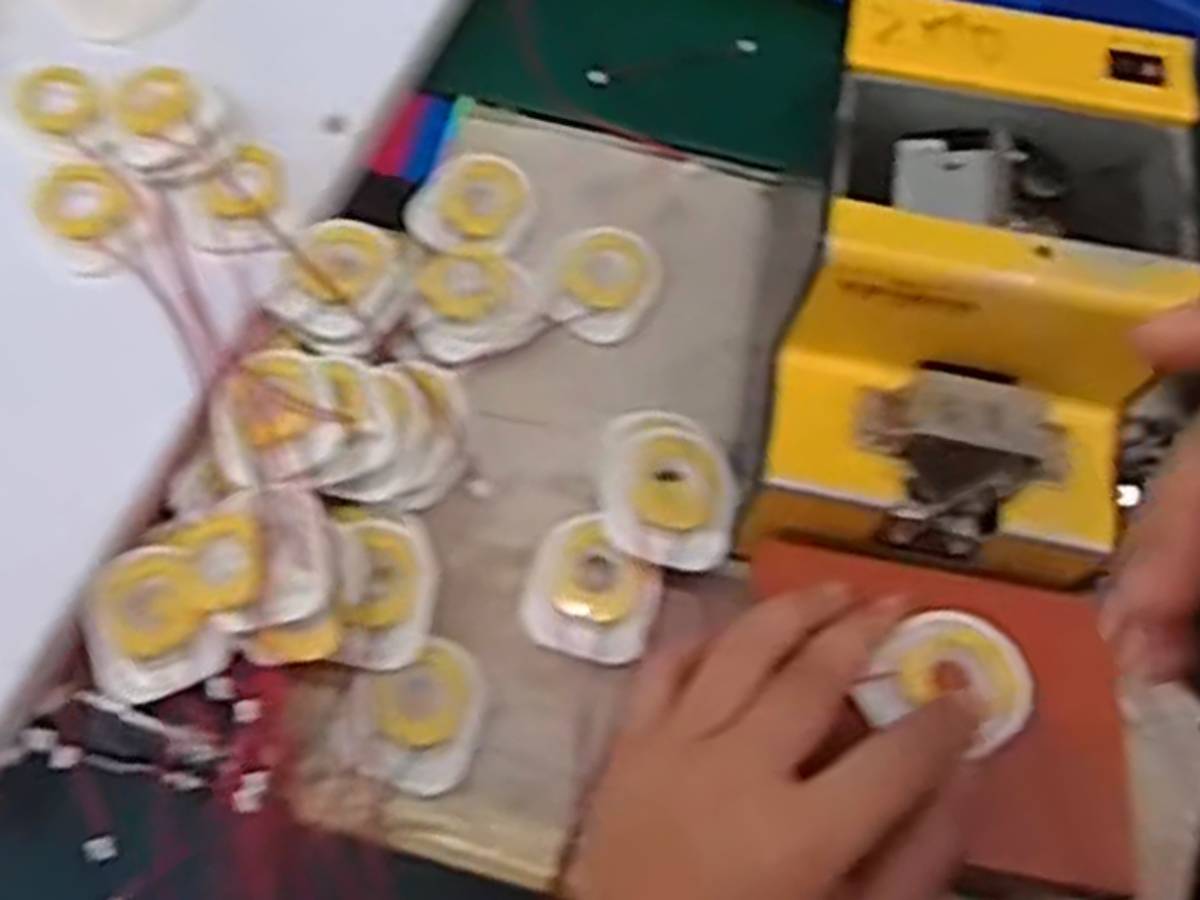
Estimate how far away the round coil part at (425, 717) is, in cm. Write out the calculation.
Opposite edges: (432, 637), (432, 798)
True size ~ 6.1 cm
Size in pixels = 798 - 637 = 161 px
Focal length ~ 1240 px
Depth = focal length * true size / size in pixels = 1240 * 6.1 / 161 = 47.0 cm
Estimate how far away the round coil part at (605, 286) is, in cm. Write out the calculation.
Opposite edges: (605, 225), (605, 346)
True size ~ 5.6 cm
Size in pixels = 346 - 225 = 121 px
Depth = focal length * true size / size in pixels = 1240 * 5.6 / 121 = 57.4 cm
